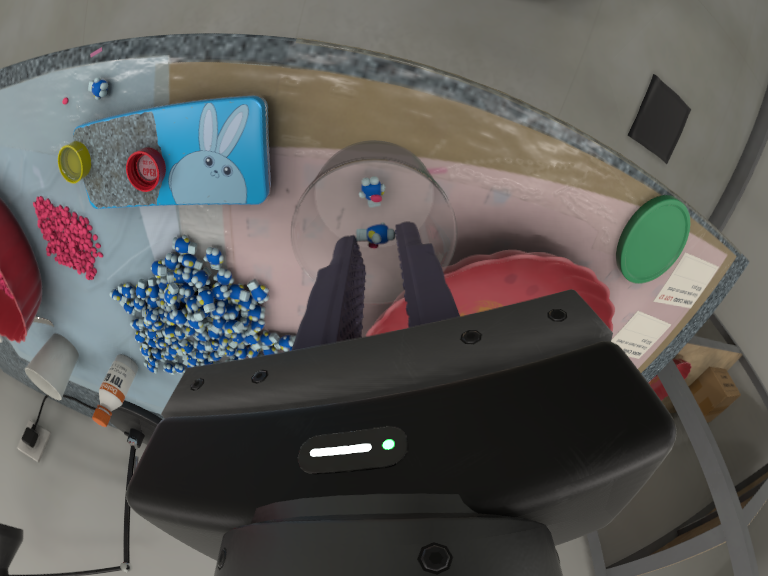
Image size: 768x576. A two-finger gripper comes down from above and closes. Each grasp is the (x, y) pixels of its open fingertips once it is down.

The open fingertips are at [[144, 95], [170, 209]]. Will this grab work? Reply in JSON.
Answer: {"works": true}

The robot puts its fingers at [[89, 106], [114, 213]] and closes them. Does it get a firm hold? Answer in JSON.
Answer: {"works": false, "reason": "off_balance"}

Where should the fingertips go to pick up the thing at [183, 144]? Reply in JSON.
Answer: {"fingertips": [[149, 91], [169, 210]]}

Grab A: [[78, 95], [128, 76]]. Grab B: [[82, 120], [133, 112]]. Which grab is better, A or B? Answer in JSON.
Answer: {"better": "A", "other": "misses"}

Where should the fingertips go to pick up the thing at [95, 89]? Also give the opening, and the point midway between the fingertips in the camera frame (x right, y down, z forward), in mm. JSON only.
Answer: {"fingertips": [[83, 85], [121, 88]], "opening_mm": 43, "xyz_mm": [-198, -142, 136]}

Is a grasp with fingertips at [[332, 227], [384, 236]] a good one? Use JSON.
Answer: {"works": false, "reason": "misses"}

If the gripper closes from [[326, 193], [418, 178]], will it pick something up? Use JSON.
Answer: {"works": true}

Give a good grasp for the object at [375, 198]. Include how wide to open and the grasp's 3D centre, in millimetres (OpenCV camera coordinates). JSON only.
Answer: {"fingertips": [[344, 180], [399, 194]], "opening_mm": 37, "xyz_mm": [-8, -65, 204]}

